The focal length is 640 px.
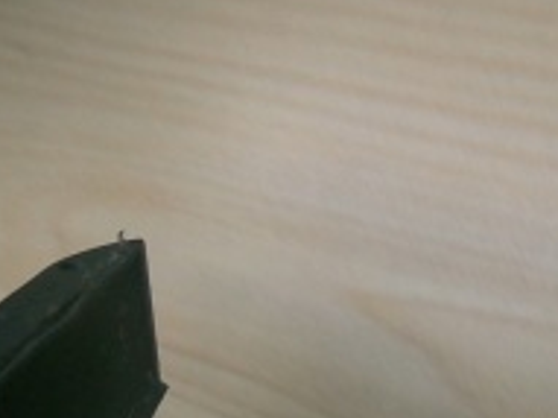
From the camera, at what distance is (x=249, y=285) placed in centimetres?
13.4

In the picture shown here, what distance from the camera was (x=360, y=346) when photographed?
0.122 m

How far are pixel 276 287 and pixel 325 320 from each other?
13 mm

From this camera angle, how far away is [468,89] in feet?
0.481

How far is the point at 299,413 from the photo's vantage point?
0.119 m

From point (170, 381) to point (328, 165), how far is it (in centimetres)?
5.6

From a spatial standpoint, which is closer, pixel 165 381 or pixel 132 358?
pixel 132 358

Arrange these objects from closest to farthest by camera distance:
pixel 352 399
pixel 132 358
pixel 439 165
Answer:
pixel 132 358 → pixel 352 399 → pixel 439 165

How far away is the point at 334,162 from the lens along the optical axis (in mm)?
144

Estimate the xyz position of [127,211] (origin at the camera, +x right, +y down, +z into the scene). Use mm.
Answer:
(-33, 1, 150)

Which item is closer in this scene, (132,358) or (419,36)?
(132,358)

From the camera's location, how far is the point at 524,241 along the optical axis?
0.410 feet

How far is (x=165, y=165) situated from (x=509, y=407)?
0.093 metres

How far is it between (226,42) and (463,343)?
0.098 m

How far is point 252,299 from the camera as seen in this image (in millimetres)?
132

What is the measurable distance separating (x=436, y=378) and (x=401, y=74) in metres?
0.074

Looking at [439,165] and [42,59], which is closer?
[439,165]

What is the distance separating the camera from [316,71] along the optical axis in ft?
0.520

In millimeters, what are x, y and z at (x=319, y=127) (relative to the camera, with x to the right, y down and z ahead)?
(10, -19, 150)

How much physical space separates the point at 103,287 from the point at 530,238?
8.6 cm

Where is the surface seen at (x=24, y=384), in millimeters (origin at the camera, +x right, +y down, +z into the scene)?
(-24, 17, 66)

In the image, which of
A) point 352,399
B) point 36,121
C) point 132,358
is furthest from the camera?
point 36,121

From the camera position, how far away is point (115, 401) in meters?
0.080
